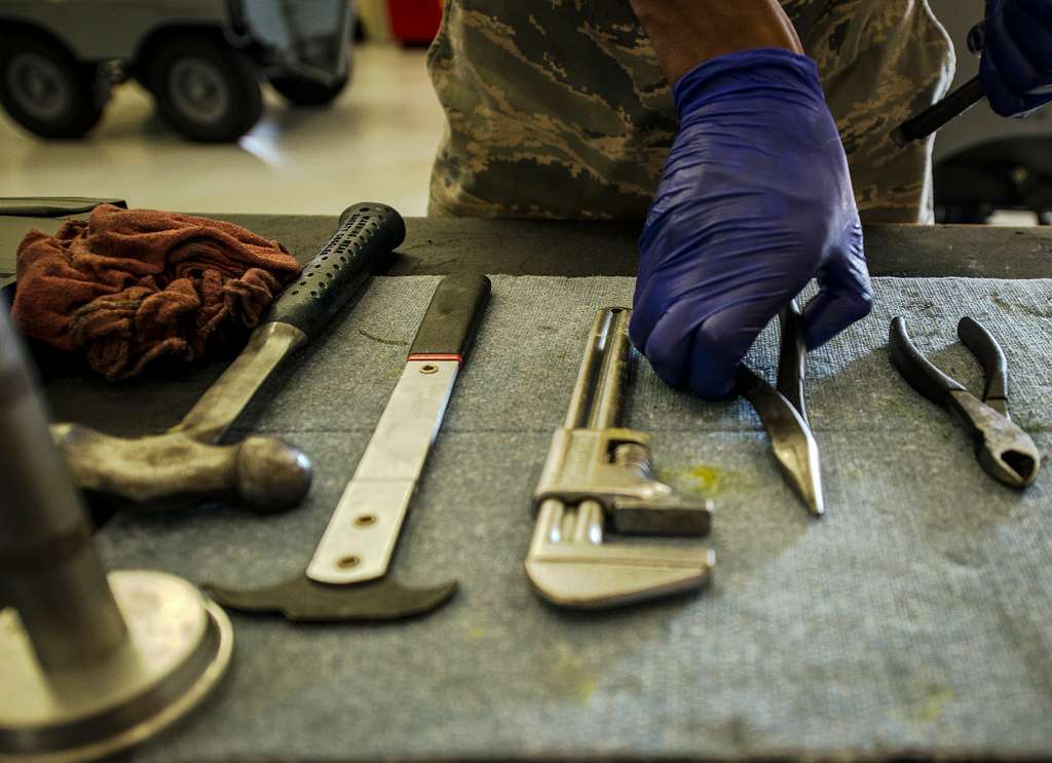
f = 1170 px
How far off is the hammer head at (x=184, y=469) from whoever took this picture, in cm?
Somewhere near 52.2cm.
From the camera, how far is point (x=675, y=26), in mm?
About 689mm.
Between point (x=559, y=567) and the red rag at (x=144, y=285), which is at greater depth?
It's the red rag at (x=144, y=285).
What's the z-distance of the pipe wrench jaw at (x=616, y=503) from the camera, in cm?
Estimated at 50.7cm.
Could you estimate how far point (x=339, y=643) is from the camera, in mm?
The depth is 460mm.
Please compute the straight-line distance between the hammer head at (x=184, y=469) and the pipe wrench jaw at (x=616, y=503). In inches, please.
approx 7.6in
